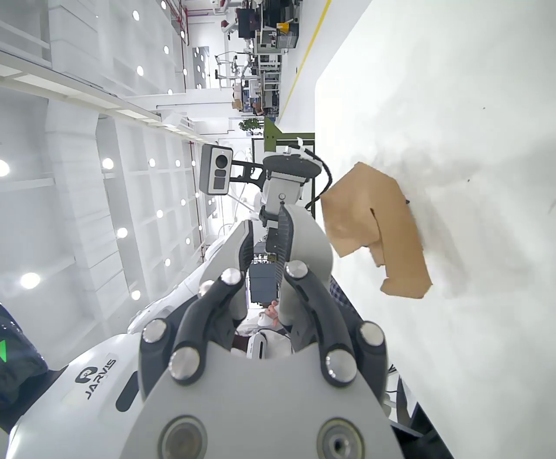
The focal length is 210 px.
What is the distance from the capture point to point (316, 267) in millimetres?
92

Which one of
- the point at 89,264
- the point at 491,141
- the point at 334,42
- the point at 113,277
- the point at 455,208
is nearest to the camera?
the point at 491,141

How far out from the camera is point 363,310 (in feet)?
1.401

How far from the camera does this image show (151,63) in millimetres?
4619

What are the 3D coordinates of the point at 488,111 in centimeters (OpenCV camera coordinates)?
(18.8, -9.1, 16.4)

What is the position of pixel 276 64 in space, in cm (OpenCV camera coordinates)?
(2.5, -277.6, 371.8)

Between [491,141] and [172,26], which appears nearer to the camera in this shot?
[491,141]

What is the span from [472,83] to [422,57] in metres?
0.084

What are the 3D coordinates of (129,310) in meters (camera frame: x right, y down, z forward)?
(-3.114, 2.013, 4.196)

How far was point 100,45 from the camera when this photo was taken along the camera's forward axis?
3406 millimetres

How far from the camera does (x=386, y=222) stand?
0.850 ft

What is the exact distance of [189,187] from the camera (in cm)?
642.3

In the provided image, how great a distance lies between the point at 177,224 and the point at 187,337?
20.990 ft

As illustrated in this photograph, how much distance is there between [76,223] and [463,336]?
485.8cm

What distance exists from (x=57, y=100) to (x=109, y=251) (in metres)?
2.769

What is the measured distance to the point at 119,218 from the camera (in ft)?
14.077

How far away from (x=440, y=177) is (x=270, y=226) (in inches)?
8.13

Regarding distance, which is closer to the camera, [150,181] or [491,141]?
[491,141]

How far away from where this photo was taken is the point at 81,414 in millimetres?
252

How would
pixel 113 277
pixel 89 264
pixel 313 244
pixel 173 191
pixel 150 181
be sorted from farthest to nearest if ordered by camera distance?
pixel 173 191 → pixel 150 181 → pixel 113 277 → pixel 89 264 → pixel 313 244

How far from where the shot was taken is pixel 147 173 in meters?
4.789

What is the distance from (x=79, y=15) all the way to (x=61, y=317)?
16.907 ft
